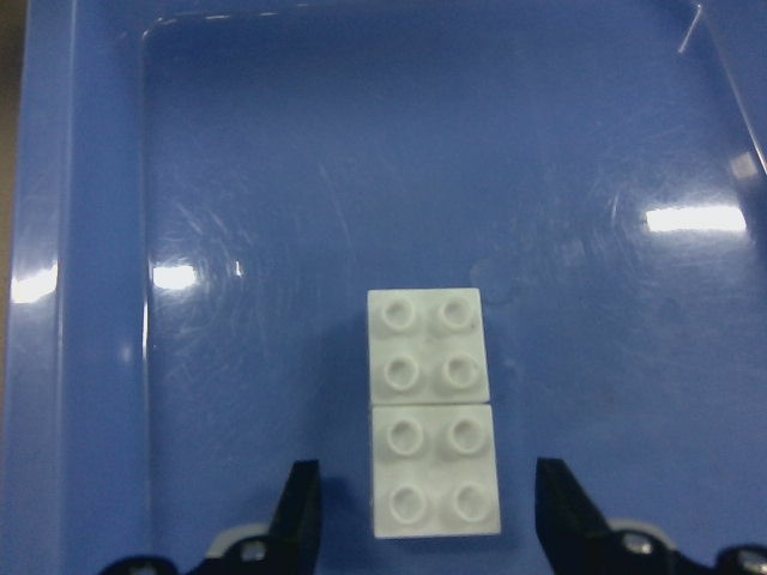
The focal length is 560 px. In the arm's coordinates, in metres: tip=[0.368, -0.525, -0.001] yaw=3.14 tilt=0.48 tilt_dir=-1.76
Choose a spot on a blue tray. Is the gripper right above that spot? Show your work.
Blue tray: pixel (237, 167)
Where the gripper would land: (426, 488)
Gap right in the picture ≈ -0.060 m
Gap up in the picture ≈ 0.103 m
Picture right, in the arm's axes = (cos(yaw), sin(yaw)) = (cos(3.14), sin(3.14)) = (-1.000, 0.002)
Picture up, in the arm's axes = (-sin(yaw), cos(yaw)) = (-0.002, -1.000)
Move = gap right × picture right + gap up × picture up = -0.060 × (-1.000, 0.002) + 0.103 × (-0.002, -1.000) = (0.060, -0.103) m
New position = tip + move = (0.368, -0.525) + (0.060, -0.103) = (0.428, -0.628) m
Length of the move = √(0.060² + (-0.103)²) = 0.119 m
Lined up (within 0.02 m)? 0.119 ≥ 0.02, so no
